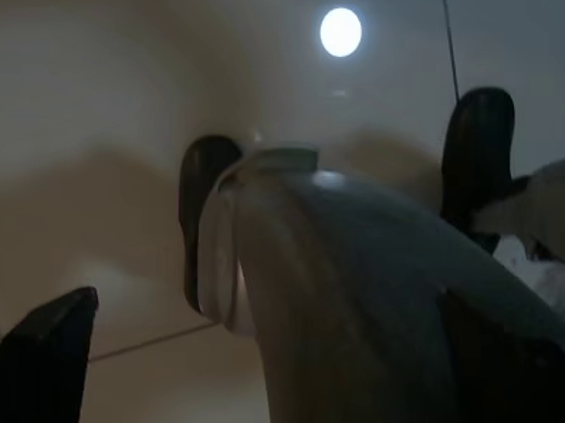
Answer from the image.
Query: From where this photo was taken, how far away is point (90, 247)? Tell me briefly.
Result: The range from the camera to point (90, 247) is 579mm.
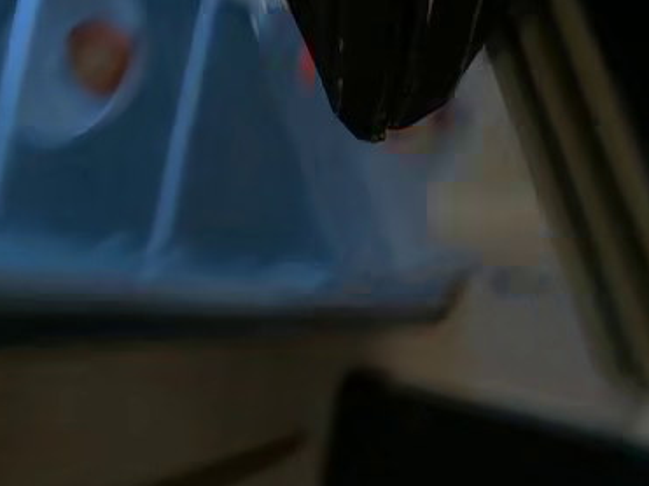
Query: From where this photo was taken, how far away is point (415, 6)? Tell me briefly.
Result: The range from the camera to point (415, 6) is 77mm.
